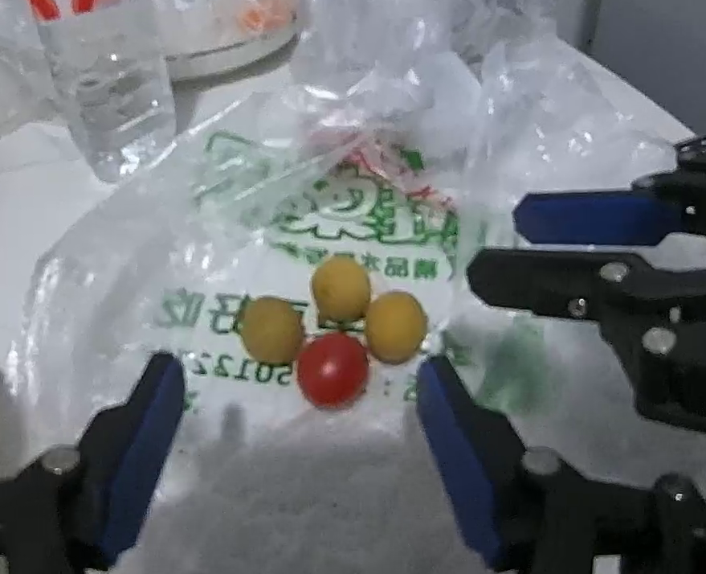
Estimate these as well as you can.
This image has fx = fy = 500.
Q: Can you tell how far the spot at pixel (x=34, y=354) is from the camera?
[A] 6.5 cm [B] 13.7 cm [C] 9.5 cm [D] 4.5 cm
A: B
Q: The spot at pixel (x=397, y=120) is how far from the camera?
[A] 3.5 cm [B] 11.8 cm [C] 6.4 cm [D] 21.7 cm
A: D
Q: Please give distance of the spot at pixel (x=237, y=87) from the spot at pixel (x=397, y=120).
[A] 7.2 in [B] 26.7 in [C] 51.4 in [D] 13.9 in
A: A
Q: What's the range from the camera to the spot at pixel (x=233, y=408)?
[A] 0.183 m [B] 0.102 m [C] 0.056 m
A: A
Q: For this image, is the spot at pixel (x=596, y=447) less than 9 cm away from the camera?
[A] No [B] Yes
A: A
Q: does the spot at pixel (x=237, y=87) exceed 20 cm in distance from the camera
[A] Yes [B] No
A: A
